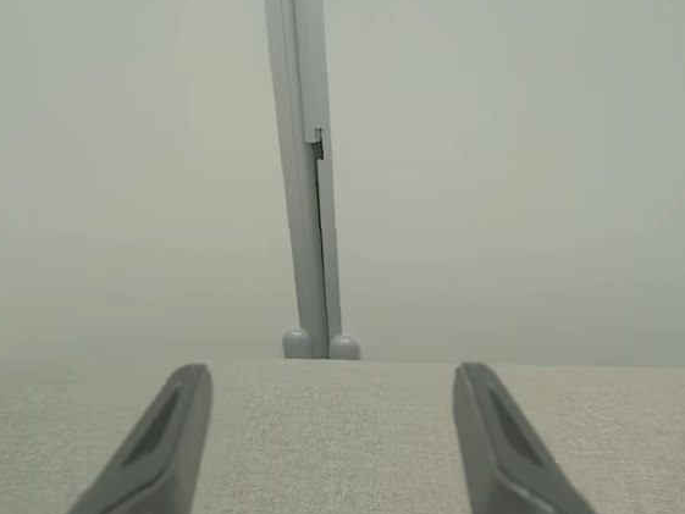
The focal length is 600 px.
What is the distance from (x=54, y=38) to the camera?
72.6cm

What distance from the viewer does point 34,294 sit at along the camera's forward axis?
0.862m

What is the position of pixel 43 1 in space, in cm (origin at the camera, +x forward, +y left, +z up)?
(71.3, 34.6, 29.4)

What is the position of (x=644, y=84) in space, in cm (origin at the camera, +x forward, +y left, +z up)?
(62.4, -29.7, 16.9)

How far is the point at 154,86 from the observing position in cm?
72.7

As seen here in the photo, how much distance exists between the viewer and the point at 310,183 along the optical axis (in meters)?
0.745

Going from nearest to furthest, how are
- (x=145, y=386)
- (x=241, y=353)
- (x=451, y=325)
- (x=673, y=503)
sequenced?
1. (x=673, y=503)
2. (x=145, y=386)
3. (x=451, y=325)
4. (x=241, y=353)

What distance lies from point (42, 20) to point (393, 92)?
420 mm

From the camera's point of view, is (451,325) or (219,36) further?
(451,325)

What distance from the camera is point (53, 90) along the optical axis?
0.747m

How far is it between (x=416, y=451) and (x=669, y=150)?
18.23 inches

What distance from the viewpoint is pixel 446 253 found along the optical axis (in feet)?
2.370

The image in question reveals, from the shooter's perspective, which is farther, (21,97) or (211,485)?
(21,97)

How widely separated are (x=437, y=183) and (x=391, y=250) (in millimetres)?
97

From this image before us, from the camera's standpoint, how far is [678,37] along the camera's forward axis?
0.604 m

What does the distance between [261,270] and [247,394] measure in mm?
373

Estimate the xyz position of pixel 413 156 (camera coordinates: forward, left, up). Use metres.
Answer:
(0.692, -0.078, 0.110)

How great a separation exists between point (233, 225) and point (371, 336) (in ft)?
0.750

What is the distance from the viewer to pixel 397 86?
0.669m

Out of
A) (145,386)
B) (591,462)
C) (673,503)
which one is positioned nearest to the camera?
(673,503)

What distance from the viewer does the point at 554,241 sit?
0.694 meters

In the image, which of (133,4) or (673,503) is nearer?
(673,503)

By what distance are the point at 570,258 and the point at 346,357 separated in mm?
303
